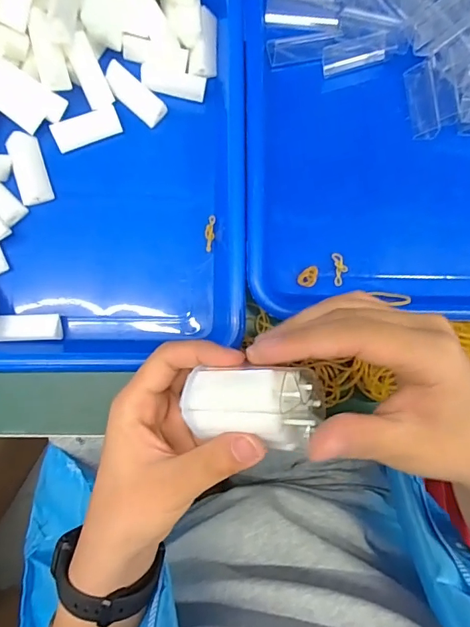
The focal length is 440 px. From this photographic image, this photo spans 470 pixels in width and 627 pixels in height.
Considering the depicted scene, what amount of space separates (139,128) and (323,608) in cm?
34.8

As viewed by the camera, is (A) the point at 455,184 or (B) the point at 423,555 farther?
(A) the point at 455,184

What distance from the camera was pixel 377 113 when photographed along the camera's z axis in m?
0.344

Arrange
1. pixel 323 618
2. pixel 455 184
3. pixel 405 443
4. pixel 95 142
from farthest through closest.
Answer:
pixel 455 184 > pixel 95 142 > pixel 323 618 > pixel 405 443

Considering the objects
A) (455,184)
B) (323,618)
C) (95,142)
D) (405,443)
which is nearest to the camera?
(405,443)

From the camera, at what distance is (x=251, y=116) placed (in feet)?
1.009

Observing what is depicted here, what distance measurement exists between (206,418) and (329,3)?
12.64 inches

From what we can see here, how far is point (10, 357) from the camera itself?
0.292m

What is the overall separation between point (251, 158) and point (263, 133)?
0.020 m

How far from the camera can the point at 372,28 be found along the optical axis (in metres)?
0.340

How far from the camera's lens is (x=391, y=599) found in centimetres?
31.4

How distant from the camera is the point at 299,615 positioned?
11.43 inches

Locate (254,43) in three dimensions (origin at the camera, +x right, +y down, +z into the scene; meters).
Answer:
(0.014, -0.192, 0.315)

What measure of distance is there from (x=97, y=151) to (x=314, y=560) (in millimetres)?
346

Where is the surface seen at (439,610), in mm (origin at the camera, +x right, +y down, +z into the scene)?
(116, 169, 252)

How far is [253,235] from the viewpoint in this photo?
30.0 cm

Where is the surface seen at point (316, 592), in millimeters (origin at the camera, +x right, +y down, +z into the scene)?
(54, 182, 290)

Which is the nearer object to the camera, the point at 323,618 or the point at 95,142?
the point at 323,618

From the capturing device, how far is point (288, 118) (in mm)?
321

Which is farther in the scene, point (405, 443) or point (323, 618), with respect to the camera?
point (323, 618)

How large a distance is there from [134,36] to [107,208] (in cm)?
11.9

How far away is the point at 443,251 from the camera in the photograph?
340 millimetres

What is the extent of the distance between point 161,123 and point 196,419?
22.1 cm
